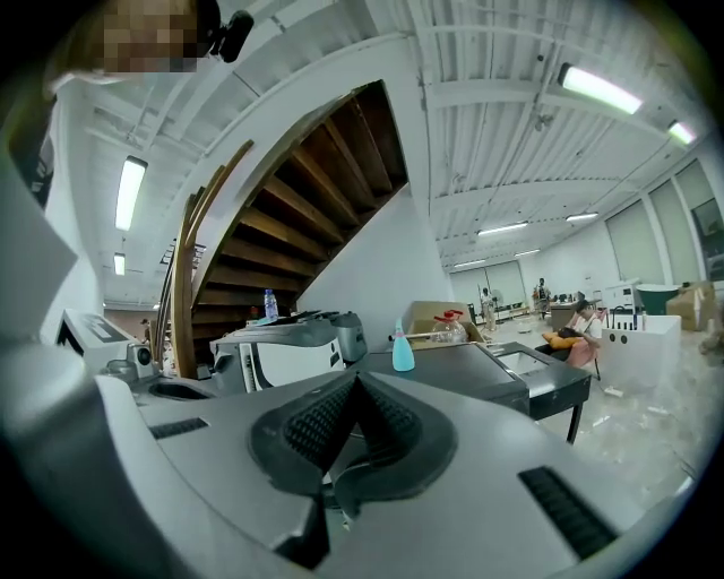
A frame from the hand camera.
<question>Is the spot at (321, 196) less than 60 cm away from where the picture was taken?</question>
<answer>no</answer>
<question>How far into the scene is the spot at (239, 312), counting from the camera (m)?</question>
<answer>Roughly 1.720 m from the viewpoint.</answer>
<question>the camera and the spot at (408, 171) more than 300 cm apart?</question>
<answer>no</answer>
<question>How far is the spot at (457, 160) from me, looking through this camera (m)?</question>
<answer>1.630 m from the camera.</answer>
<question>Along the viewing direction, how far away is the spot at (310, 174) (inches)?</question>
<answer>Roughly 43.7 in.</answer>
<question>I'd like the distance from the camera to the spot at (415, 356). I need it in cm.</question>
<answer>Somewhere near 75.0 cm.</answer>
